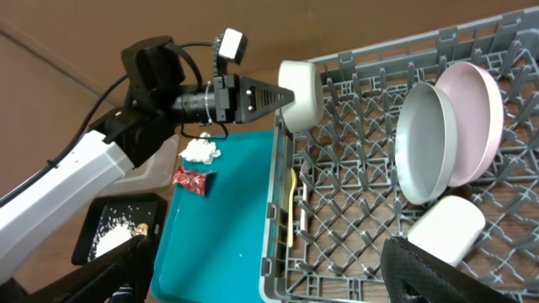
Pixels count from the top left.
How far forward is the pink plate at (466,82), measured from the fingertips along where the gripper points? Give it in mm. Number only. 330
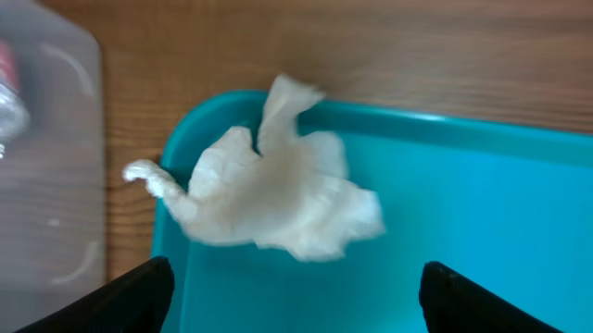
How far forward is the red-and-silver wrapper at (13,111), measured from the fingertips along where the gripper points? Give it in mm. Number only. 111
